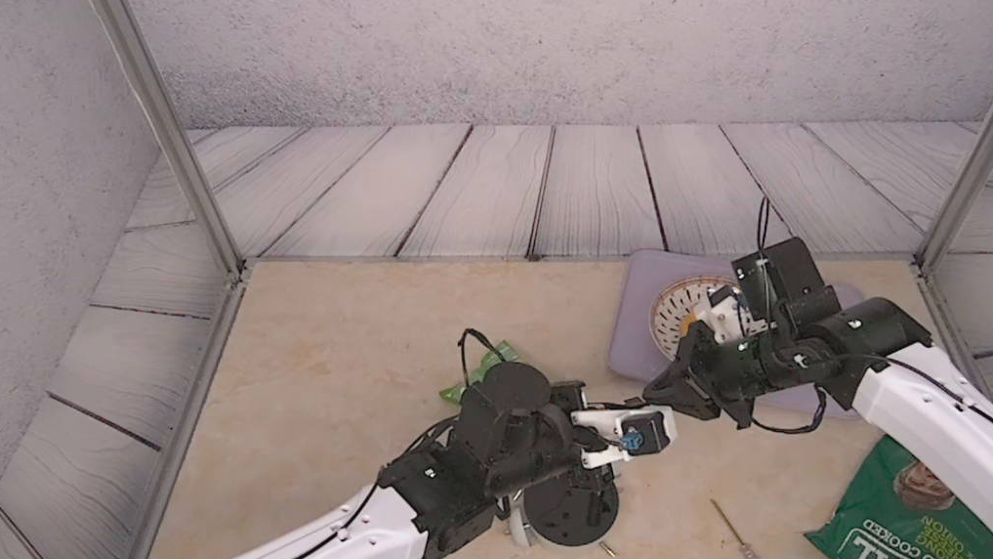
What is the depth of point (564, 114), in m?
1.065
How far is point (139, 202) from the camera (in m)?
1.005
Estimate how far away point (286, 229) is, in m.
1.232
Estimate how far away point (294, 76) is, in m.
1.023
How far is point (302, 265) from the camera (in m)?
1.240
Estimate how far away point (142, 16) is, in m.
0.952
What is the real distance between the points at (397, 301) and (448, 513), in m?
0.674
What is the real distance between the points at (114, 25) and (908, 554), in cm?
116.3
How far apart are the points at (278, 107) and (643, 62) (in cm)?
52.2
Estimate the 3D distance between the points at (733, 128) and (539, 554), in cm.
66.0
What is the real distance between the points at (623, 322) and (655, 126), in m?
0.296
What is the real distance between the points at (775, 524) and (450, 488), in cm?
51.6
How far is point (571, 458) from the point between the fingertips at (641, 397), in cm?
14.4
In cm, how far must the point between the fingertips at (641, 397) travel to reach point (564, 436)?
14.5
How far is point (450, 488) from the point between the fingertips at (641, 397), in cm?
26.2
